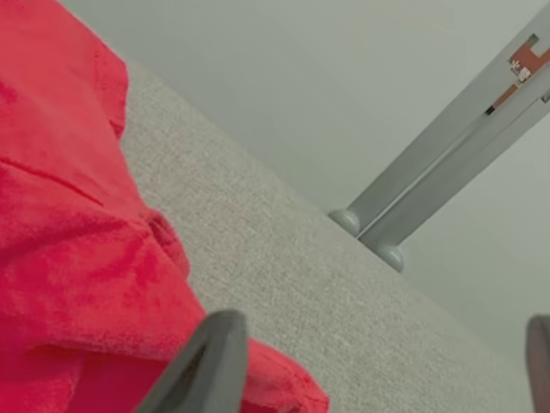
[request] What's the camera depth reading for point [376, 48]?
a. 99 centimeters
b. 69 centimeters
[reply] b
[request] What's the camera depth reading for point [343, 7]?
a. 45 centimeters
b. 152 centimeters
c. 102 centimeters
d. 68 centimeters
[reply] d
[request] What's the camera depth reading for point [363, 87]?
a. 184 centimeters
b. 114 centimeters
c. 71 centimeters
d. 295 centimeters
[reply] c
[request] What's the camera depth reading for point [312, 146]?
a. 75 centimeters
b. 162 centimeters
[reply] a
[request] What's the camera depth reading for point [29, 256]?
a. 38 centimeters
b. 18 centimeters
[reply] b
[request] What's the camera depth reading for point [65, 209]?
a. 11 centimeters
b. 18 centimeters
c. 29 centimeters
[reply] b
